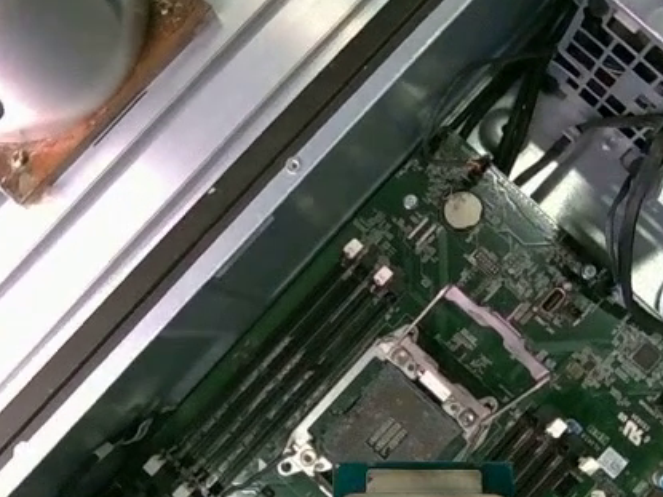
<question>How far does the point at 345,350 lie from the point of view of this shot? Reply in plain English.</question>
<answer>Somewhere near 33 centimetres.</answer>
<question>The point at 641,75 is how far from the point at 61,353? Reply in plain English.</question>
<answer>It comes to 27 centimetres.</answer>
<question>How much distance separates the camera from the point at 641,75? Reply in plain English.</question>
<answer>29 centimetres, roughly.</answer>
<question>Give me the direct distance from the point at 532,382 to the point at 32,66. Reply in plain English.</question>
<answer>My estimate is 30 centimetres.</answer>
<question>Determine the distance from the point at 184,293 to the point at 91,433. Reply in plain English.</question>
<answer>I get 11 centimetres.</answer>
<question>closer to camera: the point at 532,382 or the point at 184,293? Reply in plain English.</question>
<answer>The point at 184,293, it seems.</answer>
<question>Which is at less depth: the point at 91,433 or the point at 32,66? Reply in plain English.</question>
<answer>That would be the point at 91,433.</answer>
